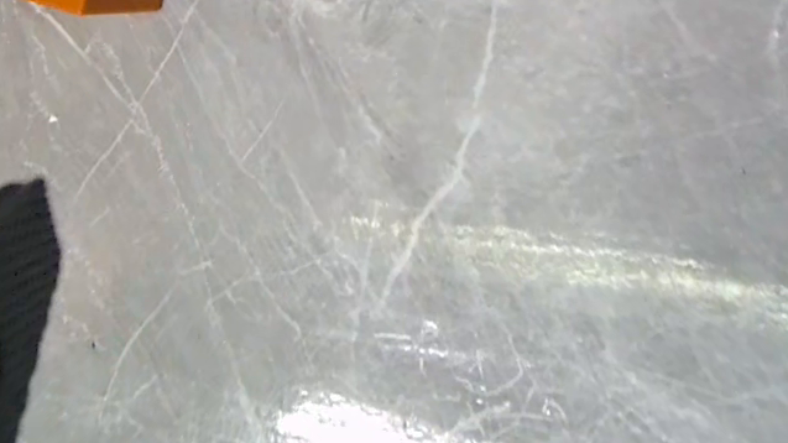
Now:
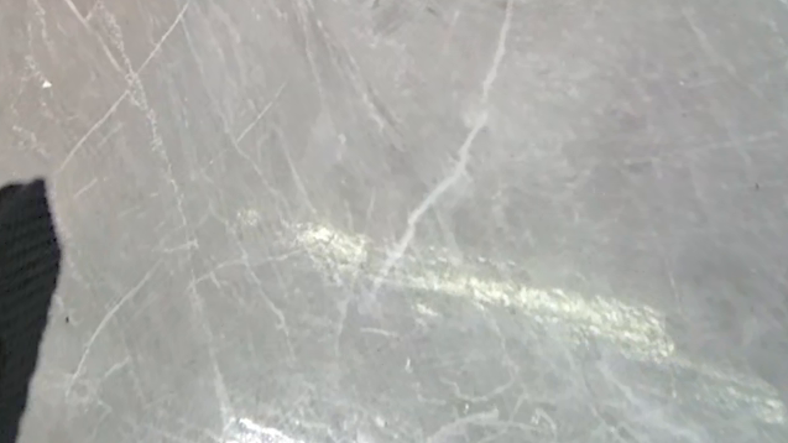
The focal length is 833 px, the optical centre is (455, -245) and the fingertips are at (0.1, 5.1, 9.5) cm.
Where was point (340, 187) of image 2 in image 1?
[344, 199]
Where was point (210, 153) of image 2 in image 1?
[216, 175]
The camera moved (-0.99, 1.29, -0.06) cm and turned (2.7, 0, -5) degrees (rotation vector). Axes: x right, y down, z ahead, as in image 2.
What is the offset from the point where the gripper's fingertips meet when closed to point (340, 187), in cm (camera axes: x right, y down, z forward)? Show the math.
In image 1: (344, 199)
Lens distortion: small
Without the rotation = (344, 199) rotated by (-2.7, 0, 5) degrees = (300, 239)
Disparity in y = 239 - 187 = 52 px
Pixels from centre = 239 - (-245) = 484 px
Depth = (focal length · move down - pixels from centre · move ahead) / disparity = (833 · 1.29 - 484 · (-0.06)) / 52 = (1074.57 - (-29.04)) / 52 = 1103.61 / 52 = 21.2 cm
Right of the camera ≈ -2.9 cm
Down from the camera ≈ 10.3 cm
From the fingertips = (right, down, depth) - fingertips = (-2.9, 10.3, 21.2) - (0.1, 5.1, 9.5) = (-3.0, 5.2, 11.7) cm
Between the fingers? no
